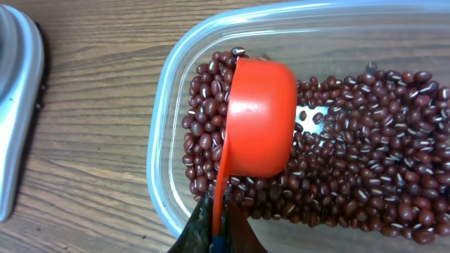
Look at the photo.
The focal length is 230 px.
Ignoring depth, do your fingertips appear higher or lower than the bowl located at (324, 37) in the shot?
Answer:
lower
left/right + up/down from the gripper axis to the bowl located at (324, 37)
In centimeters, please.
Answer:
8 right and 6 up
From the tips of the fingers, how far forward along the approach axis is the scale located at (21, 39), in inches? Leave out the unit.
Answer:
7
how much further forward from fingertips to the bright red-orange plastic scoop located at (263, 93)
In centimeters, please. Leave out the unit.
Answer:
2
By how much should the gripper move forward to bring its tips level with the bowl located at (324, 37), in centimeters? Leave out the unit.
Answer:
12
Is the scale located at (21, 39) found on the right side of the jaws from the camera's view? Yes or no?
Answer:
no
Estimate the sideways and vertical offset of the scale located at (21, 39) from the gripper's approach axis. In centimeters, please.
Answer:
20 left and 6 up
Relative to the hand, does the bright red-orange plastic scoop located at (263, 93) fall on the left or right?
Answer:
right
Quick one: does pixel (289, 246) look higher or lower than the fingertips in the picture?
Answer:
lower
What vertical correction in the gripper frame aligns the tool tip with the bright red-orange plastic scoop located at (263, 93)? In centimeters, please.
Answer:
4 up
